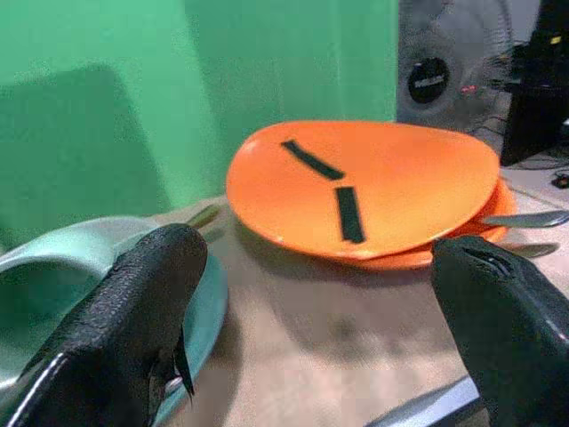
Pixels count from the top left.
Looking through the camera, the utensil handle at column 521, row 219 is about 21.7 centimeters away.
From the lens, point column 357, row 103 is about 44.7 centimeters away.
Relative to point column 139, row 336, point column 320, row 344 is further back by 16.8 centimeters.
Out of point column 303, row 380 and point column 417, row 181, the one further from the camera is point column 417, row 181.
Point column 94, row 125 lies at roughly 35.4 centimeters from the camera.
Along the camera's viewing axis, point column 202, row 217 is 35.1 centimeters out.
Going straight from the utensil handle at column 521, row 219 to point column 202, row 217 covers 26.0 centimeters.
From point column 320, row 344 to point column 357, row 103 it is 31.4 centimeters.
